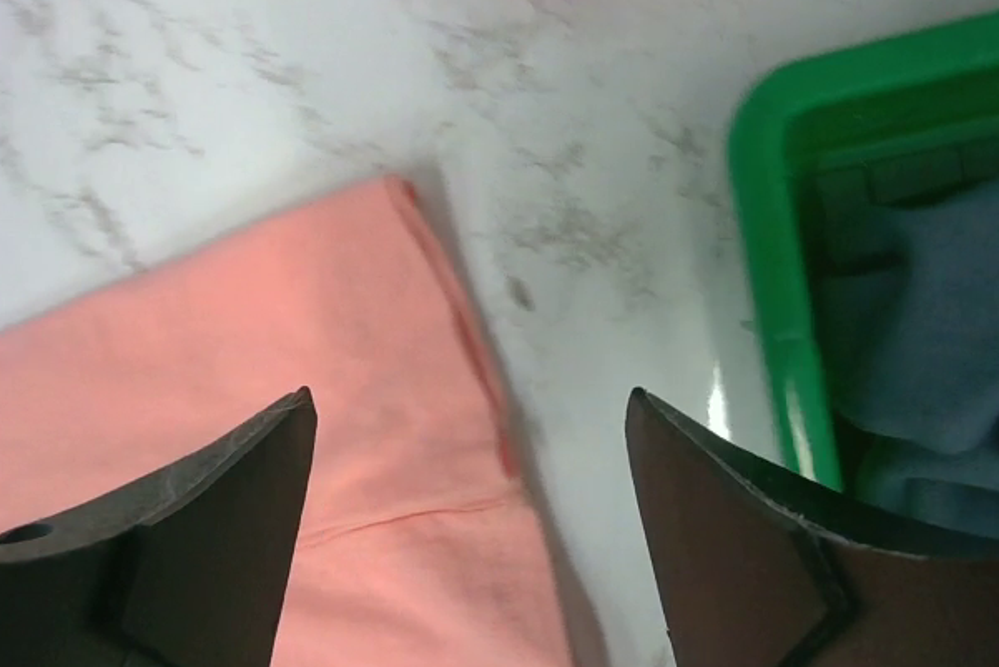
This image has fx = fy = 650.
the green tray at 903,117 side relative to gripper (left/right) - right
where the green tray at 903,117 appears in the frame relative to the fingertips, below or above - above
